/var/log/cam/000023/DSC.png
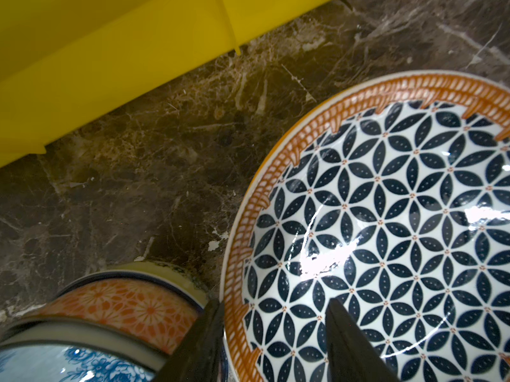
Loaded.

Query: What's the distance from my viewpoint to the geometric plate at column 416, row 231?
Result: 13.3 cm
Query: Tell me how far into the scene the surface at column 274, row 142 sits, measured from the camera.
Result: 16.0 cm
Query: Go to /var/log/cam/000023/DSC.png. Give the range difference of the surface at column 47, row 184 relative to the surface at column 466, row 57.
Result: 4.5 cm
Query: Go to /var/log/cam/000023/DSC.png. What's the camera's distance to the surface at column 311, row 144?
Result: 11.6 cm
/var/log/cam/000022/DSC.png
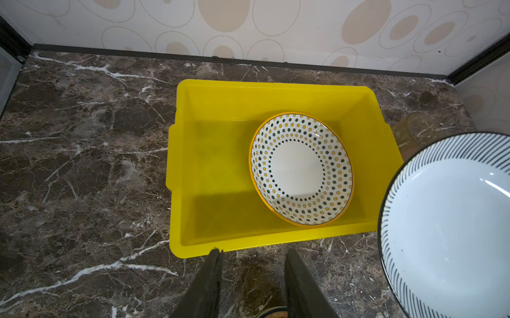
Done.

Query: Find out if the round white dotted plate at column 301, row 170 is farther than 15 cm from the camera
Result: yes
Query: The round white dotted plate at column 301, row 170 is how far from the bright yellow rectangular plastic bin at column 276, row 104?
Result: 13.0 cm
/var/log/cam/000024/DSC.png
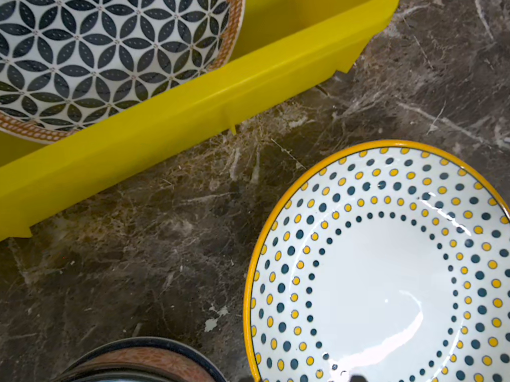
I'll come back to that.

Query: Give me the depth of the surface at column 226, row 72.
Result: 16.9 cm
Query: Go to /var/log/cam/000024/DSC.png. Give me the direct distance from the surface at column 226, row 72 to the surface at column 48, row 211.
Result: 15.5 cm
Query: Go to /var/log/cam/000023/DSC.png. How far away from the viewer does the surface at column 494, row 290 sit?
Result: 12.8 cm
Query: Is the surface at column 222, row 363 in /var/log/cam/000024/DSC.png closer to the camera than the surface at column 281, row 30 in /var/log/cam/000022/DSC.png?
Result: yes
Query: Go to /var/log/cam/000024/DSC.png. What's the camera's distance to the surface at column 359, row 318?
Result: 22.9 cm
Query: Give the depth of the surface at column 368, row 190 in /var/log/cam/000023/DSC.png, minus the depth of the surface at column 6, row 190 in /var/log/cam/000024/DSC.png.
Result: -3.1 cm
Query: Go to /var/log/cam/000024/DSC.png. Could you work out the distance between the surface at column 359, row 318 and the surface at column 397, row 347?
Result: 3.5 cm
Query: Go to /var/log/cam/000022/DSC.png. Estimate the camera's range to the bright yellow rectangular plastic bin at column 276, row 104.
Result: 35.1 cm
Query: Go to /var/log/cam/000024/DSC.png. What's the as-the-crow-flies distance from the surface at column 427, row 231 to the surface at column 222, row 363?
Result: 17.7 cm
